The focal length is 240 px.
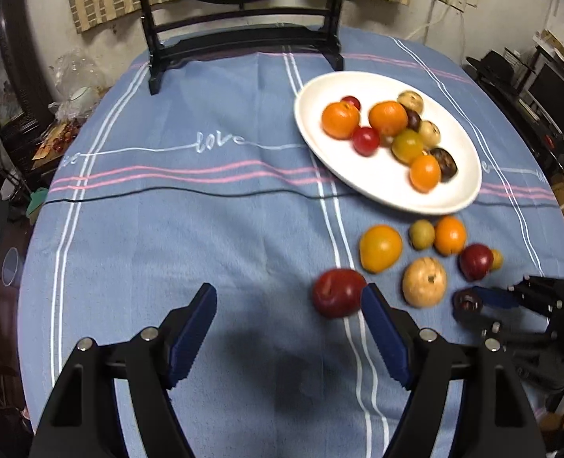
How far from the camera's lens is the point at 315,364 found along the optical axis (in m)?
0.167

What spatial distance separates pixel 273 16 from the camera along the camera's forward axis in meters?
0.748

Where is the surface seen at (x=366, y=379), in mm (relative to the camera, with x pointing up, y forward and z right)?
(-121, 159, 66)

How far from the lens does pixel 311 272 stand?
0.663 feet

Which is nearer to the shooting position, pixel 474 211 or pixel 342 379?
pixel 342 379

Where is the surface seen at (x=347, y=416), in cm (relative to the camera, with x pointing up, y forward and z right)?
(-14.8, 14.4, 5.0)

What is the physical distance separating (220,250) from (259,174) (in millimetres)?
86

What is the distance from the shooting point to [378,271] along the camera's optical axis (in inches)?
7.56

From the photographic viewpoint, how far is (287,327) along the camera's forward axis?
180 millimetres

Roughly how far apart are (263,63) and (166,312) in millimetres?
416

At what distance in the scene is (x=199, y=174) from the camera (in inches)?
9.63

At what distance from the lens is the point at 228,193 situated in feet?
0.767

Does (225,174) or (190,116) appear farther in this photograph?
(190,116)

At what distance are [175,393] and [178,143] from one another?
268 mm

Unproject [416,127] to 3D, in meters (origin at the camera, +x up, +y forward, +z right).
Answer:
(0.124, 0.247, 0.165)

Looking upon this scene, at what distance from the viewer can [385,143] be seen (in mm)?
256

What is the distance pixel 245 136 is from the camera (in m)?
0.269

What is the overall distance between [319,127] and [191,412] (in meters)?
0.318

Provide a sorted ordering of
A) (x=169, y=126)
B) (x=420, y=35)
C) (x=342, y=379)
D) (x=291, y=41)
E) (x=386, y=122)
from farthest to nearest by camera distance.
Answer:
1. (x=420, y=35)
2. (x=291, y=41)
3. (x=169, y=126)
4. (x=386, y=122)
5. (x=342, y=379)

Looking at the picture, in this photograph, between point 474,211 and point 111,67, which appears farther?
point 111,67

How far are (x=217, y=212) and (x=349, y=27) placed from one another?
0.626 meters

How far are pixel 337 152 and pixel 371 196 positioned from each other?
0.079m

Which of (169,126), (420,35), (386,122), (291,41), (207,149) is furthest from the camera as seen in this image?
(420,35)
